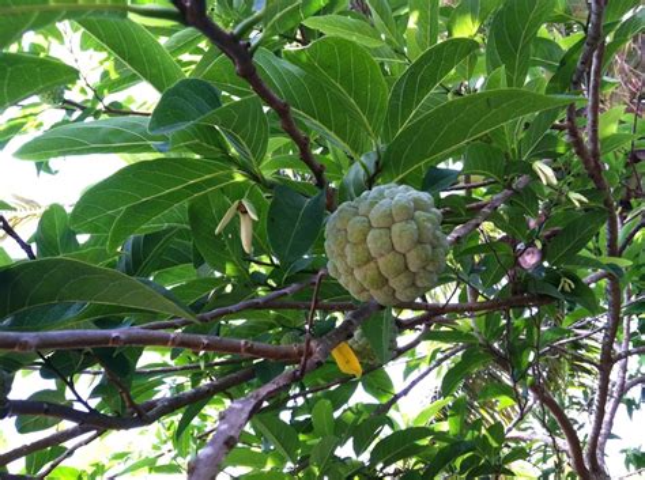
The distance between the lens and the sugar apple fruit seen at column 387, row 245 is 86.0cm.
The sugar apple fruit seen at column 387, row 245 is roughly 8.0cm across.
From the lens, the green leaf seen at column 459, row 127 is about 87.0cm away.
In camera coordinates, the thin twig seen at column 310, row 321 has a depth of 85.6cm.
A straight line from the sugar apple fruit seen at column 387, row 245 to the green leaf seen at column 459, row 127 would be 9.6cm long.
